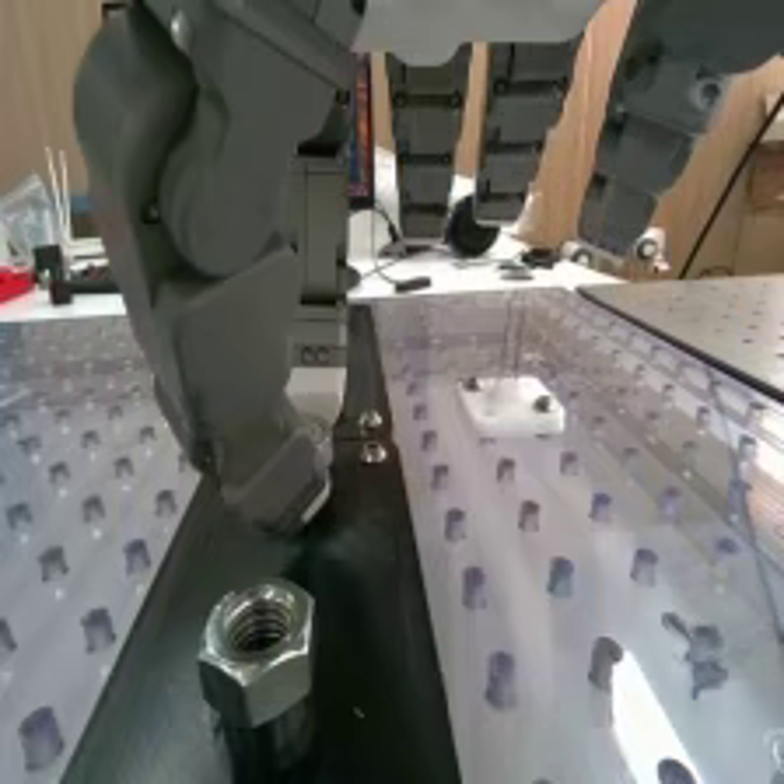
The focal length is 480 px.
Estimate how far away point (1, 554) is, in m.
0.145
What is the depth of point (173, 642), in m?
0.104
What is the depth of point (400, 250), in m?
1.048
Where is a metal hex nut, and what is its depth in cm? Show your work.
Location: (260, 666)
Endpoints: (201, 652), (313, 652)
Size in pixels = 313 − 201 = 112 px
True size ≈ 1.8 cm
Distance = focal length × true size ÷ size in pixels = 480 × 1.8 ÷ 112 = 7.7 cm
